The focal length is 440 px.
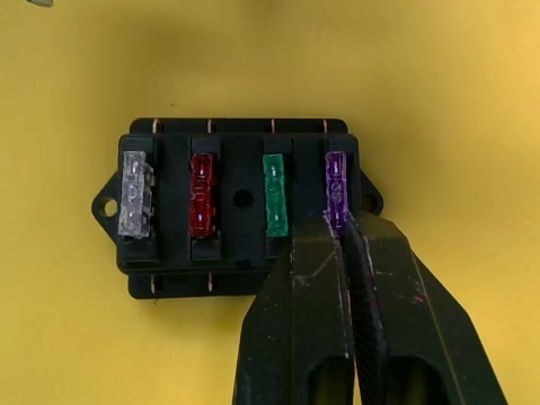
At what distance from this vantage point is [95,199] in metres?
0.125

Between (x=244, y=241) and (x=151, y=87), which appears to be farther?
(x=151, y=87)

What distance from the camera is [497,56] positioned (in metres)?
0.134

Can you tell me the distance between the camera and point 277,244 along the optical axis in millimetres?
112

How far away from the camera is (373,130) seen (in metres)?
0.129

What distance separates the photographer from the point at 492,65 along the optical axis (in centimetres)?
13.3

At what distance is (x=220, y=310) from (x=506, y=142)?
98 millimetres

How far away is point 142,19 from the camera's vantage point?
14.0cm

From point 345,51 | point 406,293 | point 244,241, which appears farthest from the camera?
point 345,51

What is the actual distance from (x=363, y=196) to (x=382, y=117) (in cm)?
2.5

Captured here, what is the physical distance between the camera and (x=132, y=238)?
0.109 metres

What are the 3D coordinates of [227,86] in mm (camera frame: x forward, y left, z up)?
(135, 13, 36)

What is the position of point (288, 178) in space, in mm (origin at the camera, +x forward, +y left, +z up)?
(114, -5, 6)

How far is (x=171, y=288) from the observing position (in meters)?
0.122

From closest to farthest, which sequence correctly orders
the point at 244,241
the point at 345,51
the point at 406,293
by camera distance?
the point at 406,293, the point at 244,241, the point at 345,51

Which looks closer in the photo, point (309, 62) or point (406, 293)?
point (406, 293)

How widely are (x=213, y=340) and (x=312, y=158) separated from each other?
5.7 centimetres

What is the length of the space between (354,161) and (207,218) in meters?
0.040

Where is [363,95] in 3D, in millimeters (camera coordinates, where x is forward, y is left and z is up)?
(131, -28, 32)

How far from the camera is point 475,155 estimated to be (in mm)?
128

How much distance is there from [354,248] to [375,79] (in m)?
0.070

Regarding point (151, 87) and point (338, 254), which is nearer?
point (338, 254)

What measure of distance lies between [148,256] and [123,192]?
0.65 inches
